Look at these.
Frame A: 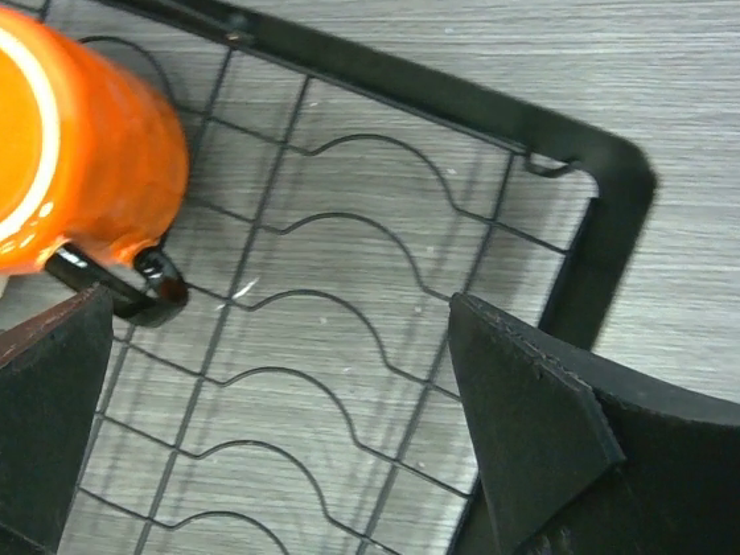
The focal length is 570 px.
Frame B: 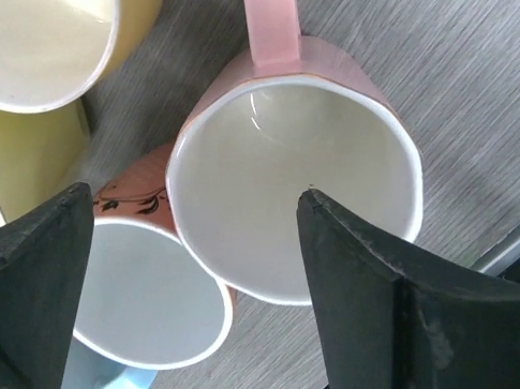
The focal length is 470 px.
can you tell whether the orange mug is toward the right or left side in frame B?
left

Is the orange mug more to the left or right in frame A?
left

